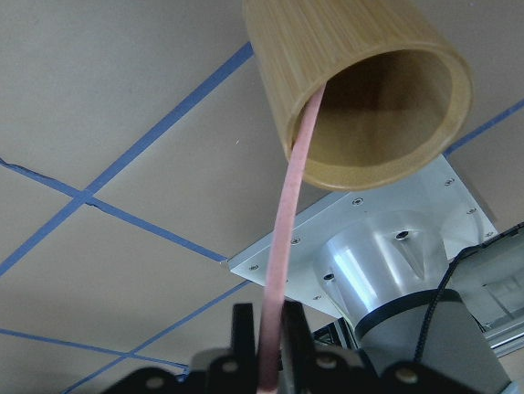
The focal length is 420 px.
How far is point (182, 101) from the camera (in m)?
0.31
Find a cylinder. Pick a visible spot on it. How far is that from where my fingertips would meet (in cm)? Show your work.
Where the fingertips would meet: at (265, 327), depth: about 16.0 cm
Cylinder: at (327, 21), depth: about 18.4 cm
Forward = object depth - fingertip depth = 18.4 - 16.0 = 2.4 cm
Right of the fingertips: about 2.8 cm
Down from the fingertips: about -12.4 cm
Total distance = sqrt(forward^2 + right^2 + down^2) = sqrt(2.4^2 + 2.8^2 + (-12.4)^2) = 12.9 cm
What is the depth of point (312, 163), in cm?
20.3
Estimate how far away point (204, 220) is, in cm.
42.1
